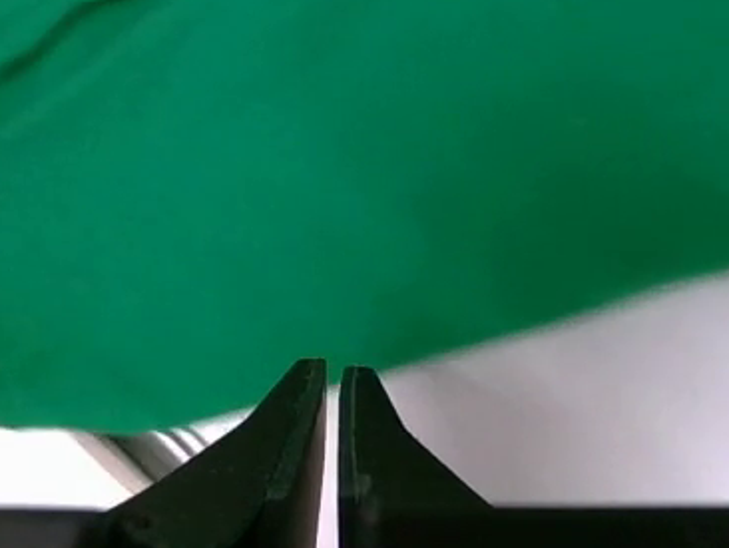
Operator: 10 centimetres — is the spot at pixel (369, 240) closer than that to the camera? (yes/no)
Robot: No.
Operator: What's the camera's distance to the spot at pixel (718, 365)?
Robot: 15.9 centimetres.
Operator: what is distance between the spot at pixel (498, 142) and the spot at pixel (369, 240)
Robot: 3.8 centimetres.
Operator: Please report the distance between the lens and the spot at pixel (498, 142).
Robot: 16.3 centimetres.
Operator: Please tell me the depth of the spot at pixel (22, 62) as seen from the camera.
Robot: 21.6 centimetres.
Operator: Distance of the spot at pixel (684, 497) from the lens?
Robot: 17.1 centimetres.
